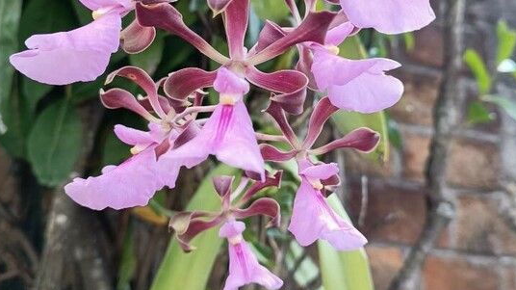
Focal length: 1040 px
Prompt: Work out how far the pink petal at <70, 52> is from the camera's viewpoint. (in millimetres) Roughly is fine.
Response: roughly 377 mm

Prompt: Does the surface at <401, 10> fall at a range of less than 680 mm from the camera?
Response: yes

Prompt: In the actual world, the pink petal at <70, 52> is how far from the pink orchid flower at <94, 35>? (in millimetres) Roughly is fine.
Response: roughly 11 mm

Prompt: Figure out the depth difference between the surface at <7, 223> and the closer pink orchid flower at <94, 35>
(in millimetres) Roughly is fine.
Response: roughly 565 mm

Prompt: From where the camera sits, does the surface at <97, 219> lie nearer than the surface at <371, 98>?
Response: no

